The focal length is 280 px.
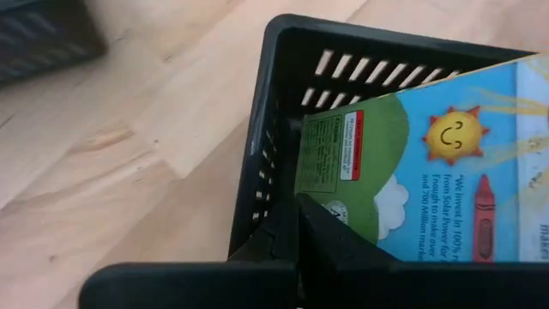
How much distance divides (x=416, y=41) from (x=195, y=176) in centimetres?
9.0

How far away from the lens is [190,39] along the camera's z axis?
119 mm

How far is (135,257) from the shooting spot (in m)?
0.106

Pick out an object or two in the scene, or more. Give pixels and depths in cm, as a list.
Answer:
- crayon box [403, 172]: 7.6 cm

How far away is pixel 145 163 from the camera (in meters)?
0.111

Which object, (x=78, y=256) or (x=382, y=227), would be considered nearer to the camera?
(x=382, y=227)

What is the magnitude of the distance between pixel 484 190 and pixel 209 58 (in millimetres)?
105

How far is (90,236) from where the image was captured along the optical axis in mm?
106

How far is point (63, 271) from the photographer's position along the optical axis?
0.340ft

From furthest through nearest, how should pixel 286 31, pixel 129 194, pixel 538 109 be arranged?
pixel 129 194
pixel 286 31
pixel 538 109

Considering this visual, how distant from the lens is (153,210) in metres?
0.109

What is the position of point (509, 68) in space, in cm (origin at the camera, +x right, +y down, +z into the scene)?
(5.8, -2.1, 6.7)

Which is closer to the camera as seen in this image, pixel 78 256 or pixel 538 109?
pixel 538 109

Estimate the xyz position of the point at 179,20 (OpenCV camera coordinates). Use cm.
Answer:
(-4.0, -5.9, 12.0)

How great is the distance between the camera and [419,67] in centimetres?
9.1

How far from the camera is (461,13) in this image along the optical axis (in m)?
0.128
